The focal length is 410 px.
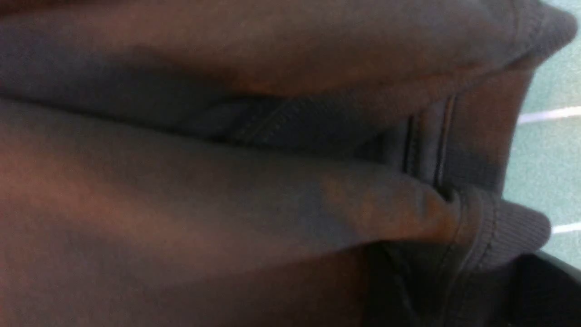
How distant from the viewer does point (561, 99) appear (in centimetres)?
12.3

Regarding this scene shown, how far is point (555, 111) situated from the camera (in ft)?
0.408

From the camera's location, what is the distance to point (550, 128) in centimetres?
12.6

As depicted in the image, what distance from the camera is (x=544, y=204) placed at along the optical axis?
0.438 feet
